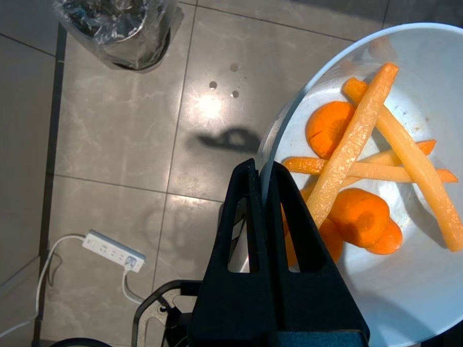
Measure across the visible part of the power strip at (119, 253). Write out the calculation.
Actual size ≈ 21.0 cm
Opposite edges: (85, 237), (143, 265)
Size in pixels = √((143 - 85)² + (265 - 237)²) = 64 px
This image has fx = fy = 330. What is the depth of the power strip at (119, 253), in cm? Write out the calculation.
Depth = focal length · actual size / size in pixels = 330 · 21.0 / 64 = 108.3 cm
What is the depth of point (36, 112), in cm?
86.1
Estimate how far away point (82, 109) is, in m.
1.03
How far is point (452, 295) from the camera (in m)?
0.15
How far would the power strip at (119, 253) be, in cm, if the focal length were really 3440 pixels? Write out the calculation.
Depth = focal length · actual size / size in pixels = 3440 · 21.0 / 64 = 1128.8 cm
